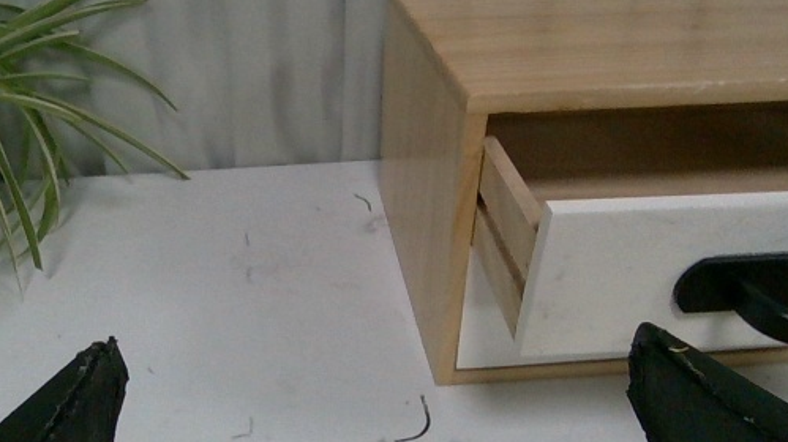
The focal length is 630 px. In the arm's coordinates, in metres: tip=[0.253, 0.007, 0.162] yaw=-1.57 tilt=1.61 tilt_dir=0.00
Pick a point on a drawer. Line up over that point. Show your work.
Drawer: pixel (649, 275)
Where the gripper would land: below the picture
Error right in the picture ≈ 0.139 m
Error up in the picture ≈ 0.136 m
Picture right, in the arm's axes = (cos(yaw), sin(yaw)) = (cos(-1.57), sin(-1.57)) = (0.001, -1.000)
Picture up, in the arm's axes = (-sin(yaw), cos(yaw)) = (1.000, 0.001)
Move = error right × picture right + error up × picture up = 0.139 × (0.001, -1.000) + 0.136 × (1.000, 0.001) = (0.136, -0.139) m
New position = tip + move = (0.253, 0.007) + (0.136, -0.139) = (0.389, -0.132) m
Length of the move = √(0.136² + (-0.139)²) = 0.194 m
Lined up already (within 0.02 m)? 0.194 ≥ 0.02, so no
